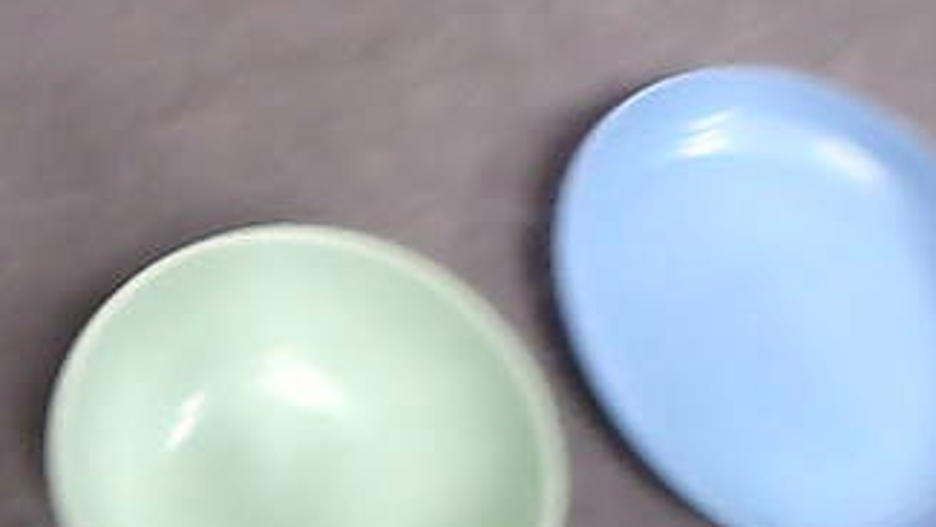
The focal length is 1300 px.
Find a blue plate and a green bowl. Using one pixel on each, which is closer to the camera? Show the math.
Blue plate: pixel (810, 323), depth ≈ 49.0 cm
Green bowl: pixel (312, 482), depth ≈ 39.3 cm
Depths: 39.3 < 49.0
Answer: green bowl
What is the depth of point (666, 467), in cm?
42.9
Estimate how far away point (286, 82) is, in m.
0.460
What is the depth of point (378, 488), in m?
0.397
